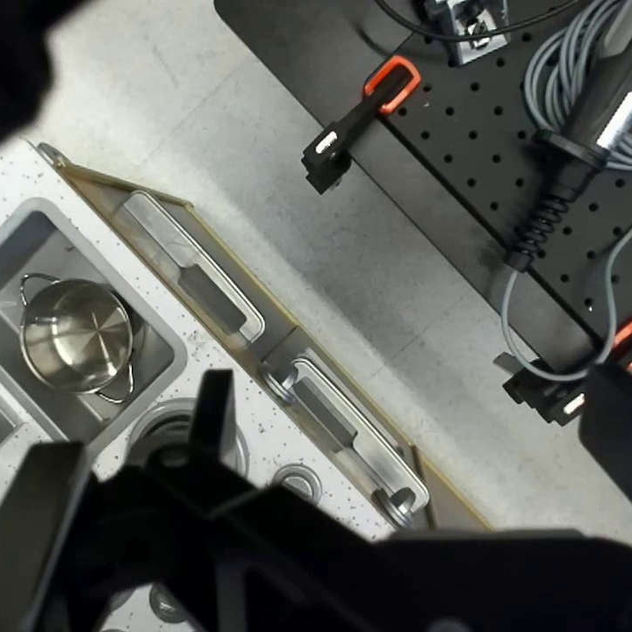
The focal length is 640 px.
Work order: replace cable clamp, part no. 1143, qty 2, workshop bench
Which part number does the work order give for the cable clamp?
The work order gives part number 1143.
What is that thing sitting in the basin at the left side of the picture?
It is a shiny metal pot with two handles.
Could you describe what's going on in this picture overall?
The view looks down on a speckled white counter with a sink on the left and a black perforated table with clamps and cables at the upper right. A pale floor runs diagonally between them, and metal trays sit in racks along the counter's edge. Dark, out-of-focus gripper parts block much of the bottom of the view.
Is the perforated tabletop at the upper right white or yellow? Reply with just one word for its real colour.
Black
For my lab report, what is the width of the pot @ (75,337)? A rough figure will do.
Approximately 13 cm.
